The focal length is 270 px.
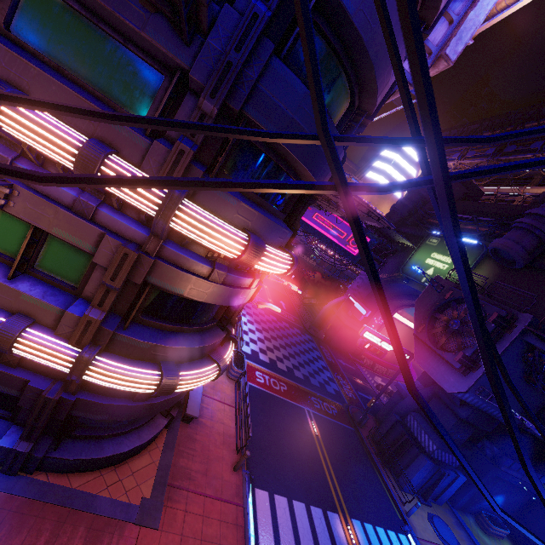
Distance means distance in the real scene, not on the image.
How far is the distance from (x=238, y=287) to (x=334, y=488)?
44.7ft

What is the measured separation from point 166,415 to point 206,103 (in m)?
11.6

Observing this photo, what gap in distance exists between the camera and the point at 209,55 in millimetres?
5629

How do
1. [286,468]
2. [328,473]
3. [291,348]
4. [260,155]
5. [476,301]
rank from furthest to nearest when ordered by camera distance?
[291,348] > [328,473] > [286,468] > [260,155] > [476,301]

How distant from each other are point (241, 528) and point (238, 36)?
1503cm

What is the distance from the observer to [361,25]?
20.5 ft

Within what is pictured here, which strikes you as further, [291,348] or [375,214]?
[291,348]

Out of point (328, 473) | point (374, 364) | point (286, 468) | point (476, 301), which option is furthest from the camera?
point (374, 364)

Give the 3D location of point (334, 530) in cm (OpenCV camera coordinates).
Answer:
(286, 1191, 1260)

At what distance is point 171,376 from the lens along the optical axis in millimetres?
7918

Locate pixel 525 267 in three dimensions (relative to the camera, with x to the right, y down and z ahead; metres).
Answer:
(19.54, -0.36, 21.02)

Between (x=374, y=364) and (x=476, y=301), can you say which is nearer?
(x=476, y=301)

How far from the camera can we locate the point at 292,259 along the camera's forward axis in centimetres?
893

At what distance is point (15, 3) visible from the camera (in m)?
5.54

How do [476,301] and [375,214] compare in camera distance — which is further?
[375,214]

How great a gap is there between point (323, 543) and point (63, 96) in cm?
1767

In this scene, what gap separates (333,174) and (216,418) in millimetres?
15700

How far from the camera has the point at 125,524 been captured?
27.3 ft

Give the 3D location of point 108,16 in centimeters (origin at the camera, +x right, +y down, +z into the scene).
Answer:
(-331, -517, 550)

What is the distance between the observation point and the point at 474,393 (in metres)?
15.8

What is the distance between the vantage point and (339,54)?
6.87m

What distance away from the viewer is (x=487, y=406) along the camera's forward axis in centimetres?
1655

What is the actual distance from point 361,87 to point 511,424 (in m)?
9.26
